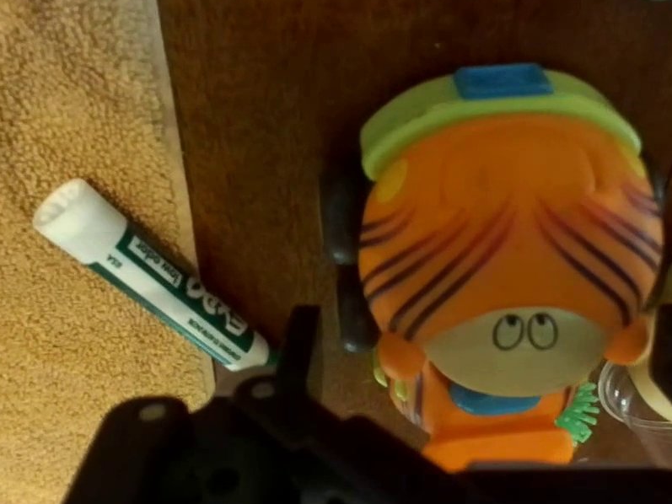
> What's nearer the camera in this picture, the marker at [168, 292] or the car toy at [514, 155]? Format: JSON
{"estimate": "car toy"}
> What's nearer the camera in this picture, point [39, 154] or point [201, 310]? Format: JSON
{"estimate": "point [39, 154]"}
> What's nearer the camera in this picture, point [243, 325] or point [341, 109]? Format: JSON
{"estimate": "point [341, 109]"}
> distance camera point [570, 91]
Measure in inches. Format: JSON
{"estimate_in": 5.6}
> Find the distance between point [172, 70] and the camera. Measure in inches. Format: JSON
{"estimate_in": 6.2}
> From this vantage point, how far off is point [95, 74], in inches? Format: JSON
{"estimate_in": 6.3}
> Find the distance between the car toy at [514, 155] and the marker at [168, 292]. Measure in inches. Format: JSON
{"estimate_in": 4.5}
